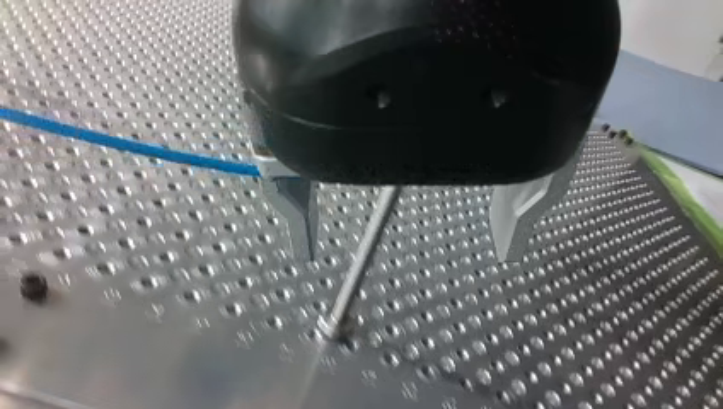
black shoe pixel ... Not in the image
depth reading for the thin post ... 235 millimeters
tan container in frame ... No
